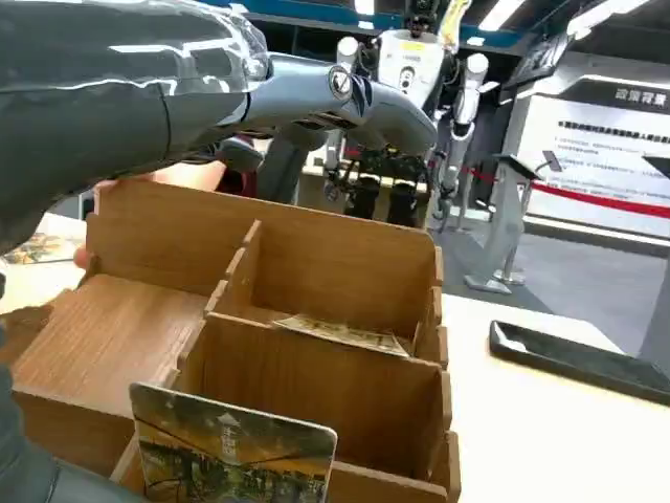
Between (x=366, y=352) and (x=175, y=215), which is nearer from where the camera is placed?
(x=366, y=352)

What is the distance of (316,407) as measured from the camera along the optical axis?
0.550ft

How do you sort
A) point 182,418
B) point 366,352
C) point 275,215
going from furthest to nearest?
point 275,215
point 366,352
point 182,418

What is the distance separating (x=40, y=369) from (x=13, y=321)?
3.5cm

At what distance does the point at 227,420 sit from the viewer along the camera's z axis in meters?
0.09

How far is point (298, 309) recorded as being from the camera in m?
0.24

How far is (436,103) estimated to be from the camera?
1.92 meters

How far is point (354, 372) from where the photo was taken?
16.2cm

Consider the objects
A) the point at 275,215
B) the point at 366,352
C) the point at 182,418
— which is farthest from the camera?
the point at 275,215

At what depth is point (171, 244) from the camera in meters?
0.23

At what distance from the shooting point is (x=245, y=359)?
164mm

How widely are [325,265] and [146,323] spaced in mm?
93

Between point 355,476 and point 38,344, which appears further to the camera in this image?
point 38,344

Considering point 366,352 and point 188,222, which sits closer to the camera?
point 366,352

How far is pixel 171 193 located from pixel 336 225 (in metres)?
0.09

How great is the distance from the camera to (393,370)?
161 millimetres

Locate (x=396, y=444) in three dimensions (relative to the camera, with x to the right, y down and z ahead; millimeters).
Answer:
(23, 72, 168)

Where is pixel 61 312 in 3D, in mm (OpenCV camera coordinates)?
(-130, 29, 205)

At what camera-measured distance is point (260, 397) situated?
16.8 cm

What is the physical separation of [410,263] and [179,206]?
12.2 centimetres

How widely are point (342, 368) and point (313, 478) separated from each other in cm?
6.3

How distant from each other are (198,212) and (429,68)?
1822 millimetres

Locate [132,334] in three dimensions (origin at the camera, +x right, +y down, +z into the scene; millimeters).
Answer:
(-94, 39, 203)
